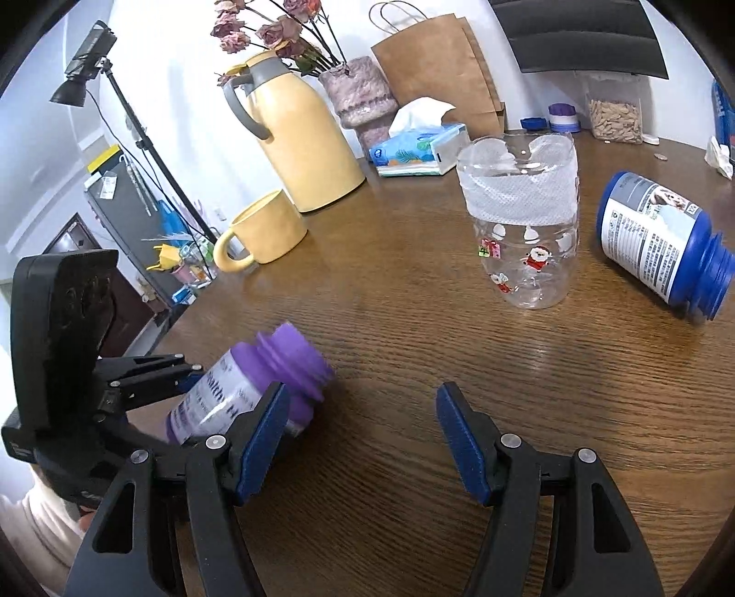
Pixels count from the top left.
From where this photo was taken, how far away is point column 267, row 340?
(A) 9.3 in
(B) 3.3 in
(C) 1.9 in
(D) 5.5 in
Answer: D
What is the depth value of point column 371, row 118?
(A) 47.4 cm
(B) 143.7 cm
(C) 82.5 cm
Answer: A
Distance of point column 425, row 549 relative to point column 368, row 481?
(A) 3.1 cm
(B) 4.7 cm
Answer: B
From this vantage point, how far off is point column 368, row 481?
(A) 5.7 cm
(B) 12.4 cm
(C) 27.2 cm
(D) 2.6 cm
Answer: B
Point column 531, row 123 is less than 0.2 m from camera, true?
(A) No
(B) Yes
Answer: A
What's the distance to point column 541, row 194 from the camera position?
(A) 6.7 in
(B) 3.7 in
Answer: B
